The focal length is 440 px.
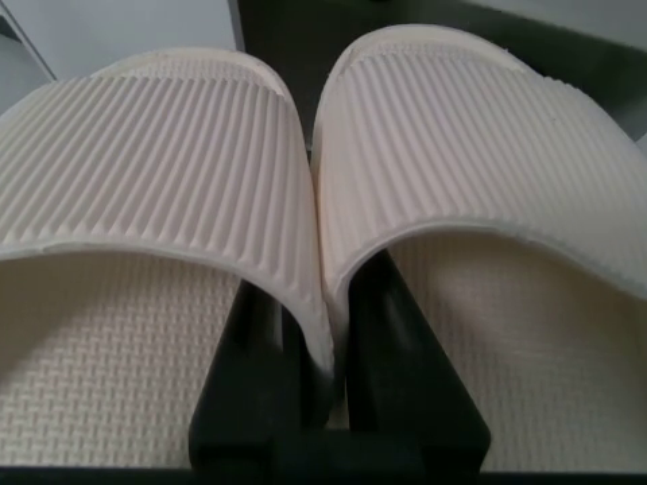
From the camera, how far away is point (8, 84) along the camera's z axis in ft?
3.422

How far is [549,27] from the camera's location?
0.298m

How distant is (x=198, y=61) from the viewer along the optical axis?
16.9 centimetres

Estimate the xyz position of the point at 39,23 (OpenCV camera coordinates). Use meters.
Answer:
(-0.277, -0.215, 0.405)

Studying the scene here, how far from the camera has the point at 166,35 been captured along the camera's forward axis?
35.1cm

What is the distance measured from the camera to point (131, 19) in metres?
0.352

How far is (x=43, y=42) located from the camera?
430 millimetres

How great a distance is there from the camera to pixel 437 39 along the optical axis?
0.555 feet

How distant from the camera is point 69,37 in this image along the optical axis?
40.8 centimetres

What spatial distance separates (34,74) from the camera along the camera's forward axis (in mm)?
1051
